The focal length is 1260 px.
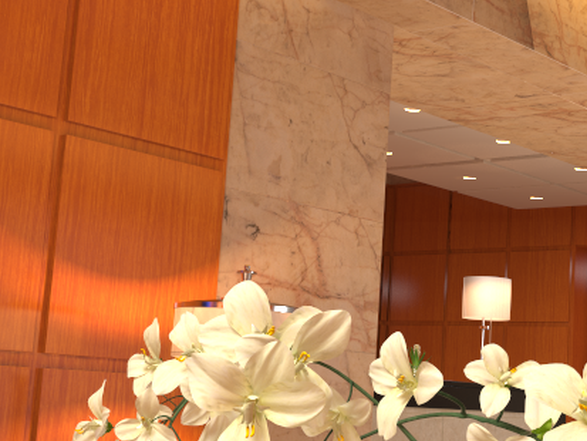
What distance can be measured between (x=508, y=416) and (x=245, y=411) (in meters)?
8.45

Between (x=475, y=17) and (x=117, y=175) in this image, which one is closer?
(x=117, y=175)

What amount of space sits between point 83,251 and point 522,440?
3.51m

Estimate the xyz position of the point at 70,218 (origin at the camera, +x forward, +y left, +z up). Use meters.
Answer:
(4.42, 0.76, 0.01)

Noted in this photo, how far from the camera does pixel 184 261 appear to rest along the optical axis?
4800mm

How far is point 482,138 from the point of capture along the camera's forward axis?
923cm

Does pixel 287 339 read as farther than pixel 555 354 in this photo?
No

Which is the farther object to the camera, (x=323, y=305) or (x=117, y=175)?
(x=323, y=305)

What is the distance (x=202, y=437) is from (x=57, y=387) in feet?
11.0

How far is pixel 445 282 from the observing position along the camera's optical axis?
14044 millimetres

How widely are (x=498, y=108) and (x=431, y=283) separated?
6.90 m

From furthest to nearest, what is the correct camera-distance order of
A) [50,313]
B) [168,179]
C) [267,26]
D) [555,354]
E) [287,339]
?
[555,354] > [267,26] > [168,179] > [50,313] > [287,339]

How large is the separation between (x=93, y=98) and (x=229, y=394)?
351 cm

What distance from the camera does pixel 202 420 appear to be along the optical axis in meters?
1.16

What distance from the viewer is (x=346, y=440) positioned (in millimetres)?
1187

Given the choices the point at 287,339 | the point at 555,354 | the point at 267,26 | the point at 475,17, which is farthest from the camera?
the point at 555,354

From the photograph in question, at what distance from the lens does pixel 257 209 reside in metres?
5.17

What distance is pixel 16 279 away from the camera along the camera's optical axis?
425cm

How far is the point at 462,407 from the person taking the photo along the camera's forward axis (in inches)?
46.1

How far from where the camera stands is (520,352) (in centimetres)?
1323

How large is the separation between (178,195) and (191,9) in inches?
28.6

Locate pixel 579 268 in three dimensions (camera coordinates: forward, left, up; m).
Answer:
(13.02, -2.99, -0.50)

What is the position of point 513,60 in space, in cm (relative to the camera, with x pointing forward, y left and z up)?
(634, -112, 82)
